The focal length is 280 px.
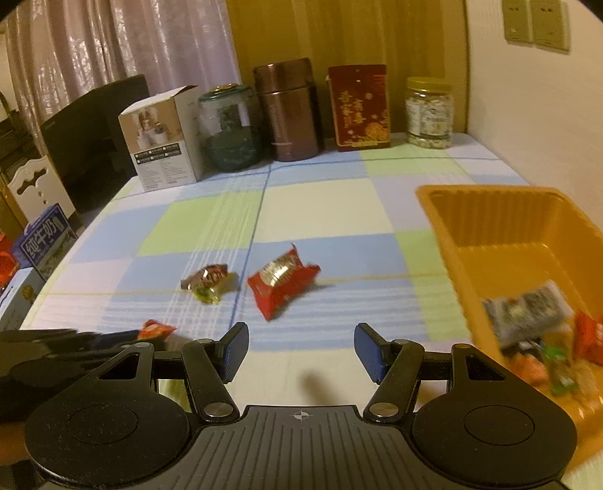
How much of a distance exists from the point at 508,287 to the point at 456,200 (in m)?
0.105

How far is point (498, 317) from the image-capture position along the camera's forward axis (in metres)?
0.174

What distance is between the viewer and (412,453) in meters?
0.043

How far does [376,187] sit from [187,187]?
35.2 cm

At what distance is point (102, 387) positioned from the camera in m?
0.056

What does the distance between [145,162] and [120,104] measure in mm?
377

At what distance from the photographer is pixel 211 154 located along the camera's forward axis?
508 millimetres

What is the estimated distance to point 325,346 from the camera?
22.3 cm

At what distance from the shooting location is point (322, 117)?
1.723 feet

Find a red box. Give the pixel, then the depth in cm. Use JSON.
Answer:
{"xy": [360, 107], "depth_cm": 45.0}

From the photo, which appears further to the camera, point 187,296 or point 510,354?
point 187,296

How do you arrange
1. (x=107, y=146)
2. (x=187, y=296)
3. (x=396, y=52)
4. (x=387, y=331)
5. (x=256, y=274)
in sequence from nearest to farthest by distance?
(x=387, y=331)
(x=256, y=274)
(x=187, y=296)
(x=396, y=52)
(x=107, y=146)

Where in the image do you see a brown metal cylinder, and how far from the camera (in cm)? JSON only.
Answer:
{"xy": [290, 109], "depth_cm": 45.4}

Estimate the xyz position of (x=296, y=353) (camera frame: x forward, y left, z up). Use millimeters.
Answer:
(222, 3, -74)

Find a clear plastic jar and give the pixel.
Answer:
[430,113]

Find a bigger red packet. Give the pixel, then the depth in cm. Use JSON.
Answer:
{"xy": [280, 286], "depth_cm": 25.1}

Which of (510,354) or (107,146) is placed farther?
(107,146)

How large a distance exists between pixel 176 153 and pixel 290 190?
24.1 centimetres

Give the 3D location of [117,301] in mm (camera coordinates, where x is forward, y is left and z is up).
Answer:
(296, 226, -49)

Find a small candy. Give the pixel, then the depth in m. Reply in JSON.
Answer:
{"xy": [208, 282], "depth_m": 0.279}

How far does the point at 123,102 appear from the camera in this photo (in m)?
0.629

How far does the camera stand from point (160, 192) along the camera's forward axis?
1.697 feet

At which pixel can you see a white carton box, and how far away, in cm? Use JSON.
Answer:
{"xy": [166, 140], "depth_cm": 45.2}
